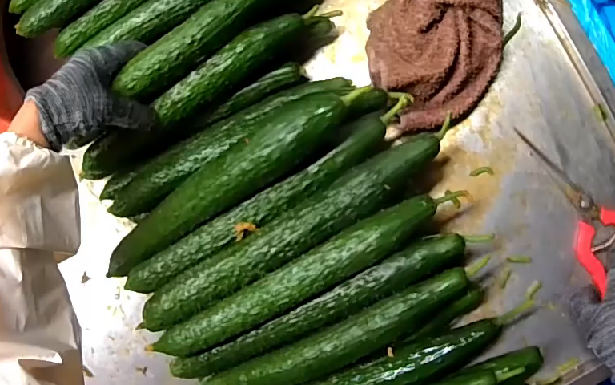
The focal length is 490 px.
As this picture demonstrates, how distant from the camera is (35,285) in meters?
0.327

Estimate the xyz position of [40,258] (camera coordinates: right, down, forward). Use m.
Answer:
(-0.207, 0.053, 0.338)

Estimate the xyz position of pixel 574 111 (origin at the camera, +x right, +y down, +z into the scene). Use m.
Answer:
(0.248, -0.073, 0.407)

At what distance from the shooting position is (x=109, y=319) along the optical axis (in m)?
0.512

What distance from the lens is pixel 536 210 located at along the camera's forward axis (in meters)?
0.417

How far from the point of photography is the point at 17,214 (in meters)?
0.315

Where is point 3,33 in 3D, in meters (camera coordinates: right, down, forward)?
(-0.377, -0.182, 0.495)

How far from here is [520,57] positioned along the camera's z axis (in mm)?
416

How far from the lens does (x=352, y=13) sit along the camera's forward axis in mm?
447

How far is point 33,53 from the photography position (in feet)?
1.702

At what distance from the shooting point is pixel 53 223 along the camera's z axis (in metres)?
0.351

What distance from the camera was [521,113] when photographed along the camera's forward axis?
16.40 inches
